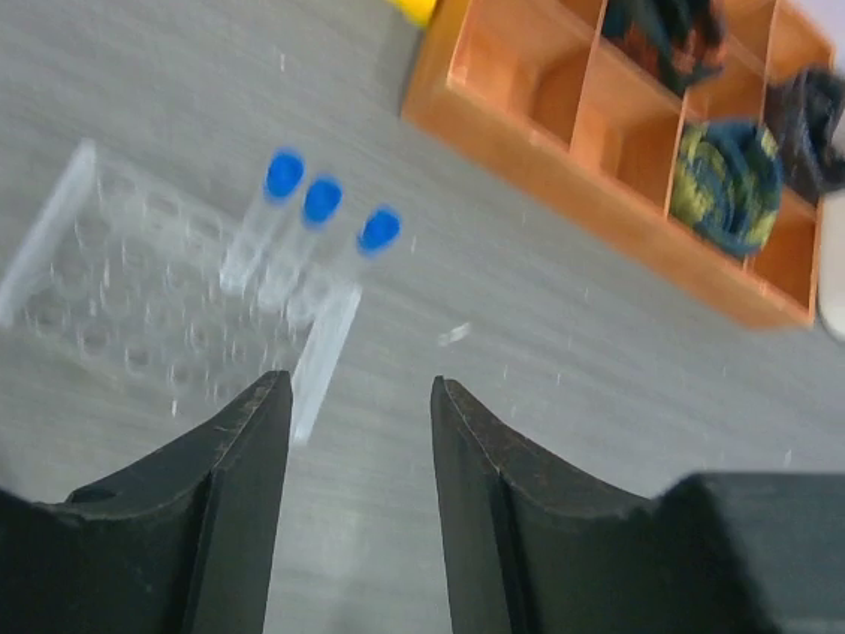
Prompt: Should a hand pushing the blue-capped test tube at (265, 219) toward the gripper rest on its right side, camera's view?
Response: no

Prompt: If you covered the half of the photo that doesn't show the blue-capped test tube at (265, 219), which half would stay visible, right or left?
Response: left

